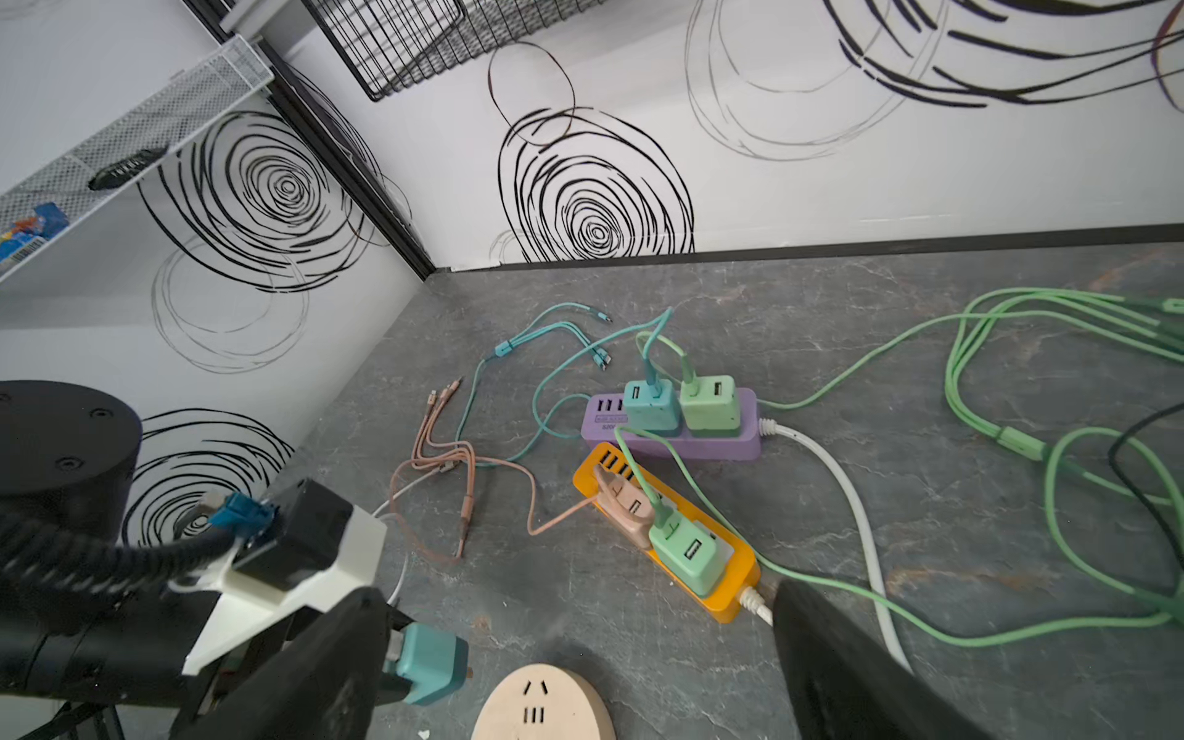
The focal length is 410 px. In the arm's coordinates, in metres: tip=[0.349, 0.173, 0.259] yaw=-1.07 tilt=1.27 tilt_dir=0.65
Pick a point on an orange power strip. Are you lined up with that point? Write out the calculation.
Orange power strip: at (731, 602)
Where the gripper would land, going straight down: (737, 720)
Gap right in the picture: about 0.015 m
Gap up in the picture: about 0.054 m
Picture right, in the arm's axes = (cos(yaw), sin(yaw)) = (cos(-1.07), sin(-1.07)) = (0.480, -0.877)
Picture up, in the arm's axes = (-sin(yaw), cos(yaw)) = (0.877, 0.480)
Move = gap right * picture right + gap up * picture up = 0.015 * (0.480, -0.877) + 0.054 * (0.877, 0.480) = (0.055, 0.013) m
New position = tip + move = (0.349, 0.173) + (0.055, 0.013) = (0.404, 0.186) m
Length of the move = sqrt(0.055^2 + 0.013^2) = 0.057 m
Lined up (within 0.02 m)? 0.057 >= 0.02, so no
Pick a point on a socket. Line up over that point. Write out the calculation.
Socket: at (545, 705)
Where the gripper would land, going straight down: (737, 720)
Gap right in the picture: about -0.121 m
Gap up in the picture: about 0.010 m
Picture right, in the arm's axes = (cos(yaw), sin(yaw)) = (cos(-1.07), sin(-1.07)) = (0.480, -0.877)
Picture up, in the arm's axes = (-sin(yaw), cos(yaw)) = (0.877, 0.480)
Move = gap right * picture right + gap up * picture up = -0.121 * (0.480, -0.877) + 0.010 * (0.877, 0.480) = (-0.049, 0.111) m
New position = tip + move = (0.349, 0.173) + (-0.049, 0.111) = (0.300, 0.284) m
Length of the move = sqrt((-0.049)^2 + 0.111^2) = 0.121 m
Lined up before moving (within 0.02 m)? 0.121 >= 0.02, so no
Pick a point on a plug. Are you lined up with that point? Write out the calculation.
Plug: at (431, 662)
Where the gripper would land, going straight down: (737, 720)
Gap right in the picture: about -0.154 m
Gap up in the picture: about 0.023 m
Picture right, in the arm's axes = (cos(yaw), sin(yaw)) = (cos(-1.07), sin(-1.07)) = (0.480, -0.877)
Picture up, in the arm's axes = (-sin(yaw), cos(yaw)) = (0.877, 0.480)
Move = gap right * picture right + gap up * picture up = -0.154 * (0.480, -0.877) + 0.023 * (0.877, 0.480) = (-0.054, 0.146) m
New position = tip + move = (0.349, 0.173) + (-0.054, 0.146) = (0.295, 0.319) m
Length of the move = sqrt((-0.054)^2 + 0.146^2) = 0.156 m
Lined up (within 0.02 m)? 0.156 >= 0.02, so no
